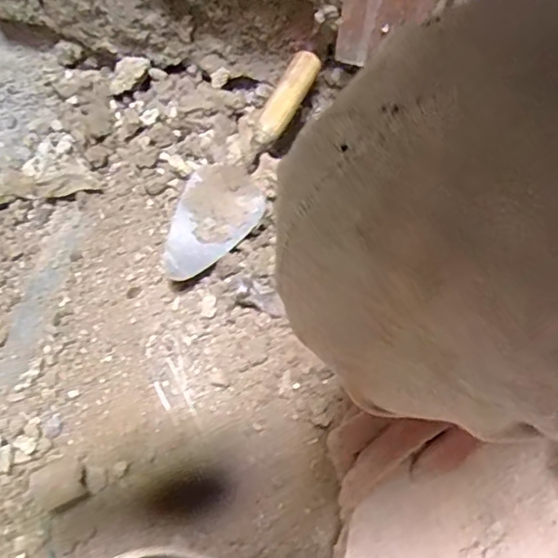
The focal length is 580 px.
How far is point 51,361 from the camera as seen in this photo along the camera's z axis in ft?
2.033

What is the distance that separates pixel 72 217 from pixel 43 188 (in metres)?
0.054

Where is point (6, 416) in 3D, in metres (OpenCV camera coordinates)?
(-0.276, 0.139, 0.587)

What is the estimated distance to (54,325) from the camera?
2.082 ft

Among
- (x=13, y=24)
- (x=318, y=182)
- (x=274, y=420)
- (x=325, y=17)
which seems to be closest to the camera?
(x=318, y=182)

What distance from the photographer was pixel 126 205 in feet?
2.313

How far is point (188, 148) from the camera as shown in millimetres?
689

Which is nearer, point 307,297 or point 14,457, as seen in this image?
point 307,297

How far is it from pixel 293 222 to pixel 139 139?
0.625 m

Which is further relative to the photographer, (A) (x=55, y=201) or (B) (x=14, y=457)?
(A) (x=55, y=201)

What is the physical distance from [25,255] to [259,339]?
32.5 cm

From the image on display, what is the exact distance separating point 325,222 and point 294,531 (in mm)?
456

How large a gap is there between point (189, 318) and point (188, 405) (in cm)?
8.8

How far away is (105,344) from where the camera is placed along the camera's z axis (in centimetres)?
61.8

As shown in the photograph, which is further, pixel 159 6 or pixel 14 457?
pixel 159 6

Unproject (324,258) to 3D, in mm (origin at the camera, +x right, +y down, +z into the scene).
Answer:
(12, -5, 150)

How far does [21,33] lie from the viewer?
809 mm

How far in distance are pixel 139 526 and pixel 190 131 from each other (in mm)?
438

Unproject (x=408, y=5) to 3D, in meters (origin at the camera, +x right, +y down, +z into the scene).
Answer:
(0.129, -0.272, 0.574)

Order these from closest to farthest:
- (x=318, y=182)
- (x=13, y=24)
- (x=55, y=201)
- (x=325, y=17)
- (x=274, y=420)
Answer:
(x=318, y=182), (x=274, y=420), (x=325, y=17), (x=55, y=201), (x=13, y=24)

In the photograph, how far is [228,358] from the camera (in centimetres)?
57.0

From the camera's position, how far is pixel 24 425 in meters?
0.585

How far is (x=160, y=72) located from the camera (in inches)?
30.06
